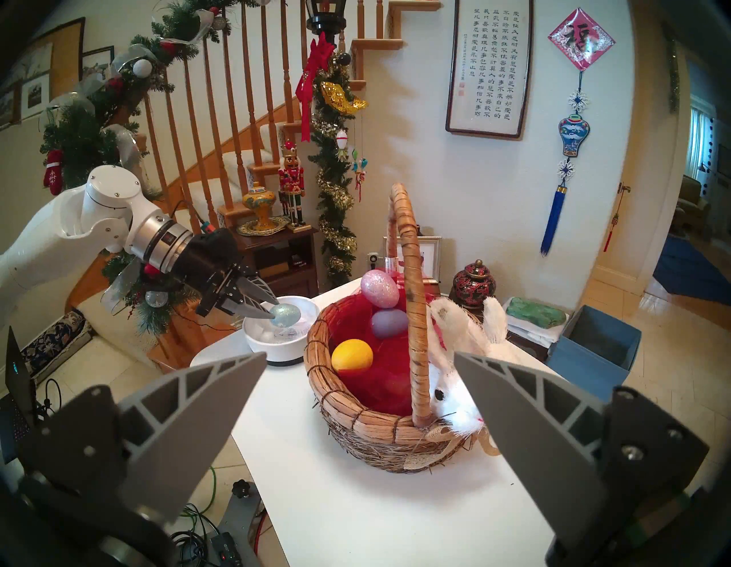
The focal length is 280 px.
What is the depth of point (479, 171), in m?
1.34
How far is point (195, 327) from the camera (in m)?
1.25
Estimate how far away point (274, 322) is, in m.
0.46
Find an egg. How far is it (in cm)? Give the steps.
Pixel: (285, 313)
Opposite edges: (273, 316), (301, 314)
Size in pixels = √((301 − 273)² + (316 − 314)²) = 28 px
Physical size ≈ 4.7 cm
Depth = focal length × physical size / size in pixels = 280 × 4.7 / 28 = 47.0 cm
